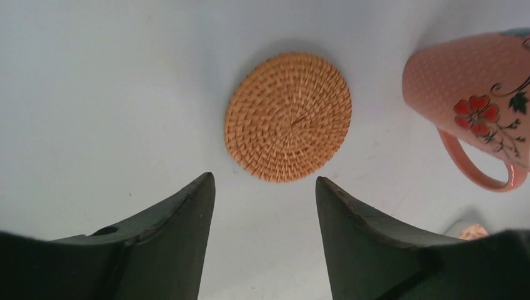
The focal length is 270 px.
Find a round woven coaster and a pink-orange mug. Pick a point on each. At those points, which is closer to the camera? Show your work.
Round woven coaster: at (287, 118), depth ≈ 19.5 cm
Pink-orange mug: at (466, 75), depth ≈ 16.6 cm
Comparison: 16.6 < 19.5
Closer: pink-orange mug
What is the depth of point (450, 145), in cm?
23.0
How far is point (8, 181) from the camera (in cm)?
15.2
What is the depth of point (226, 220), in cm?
21.7
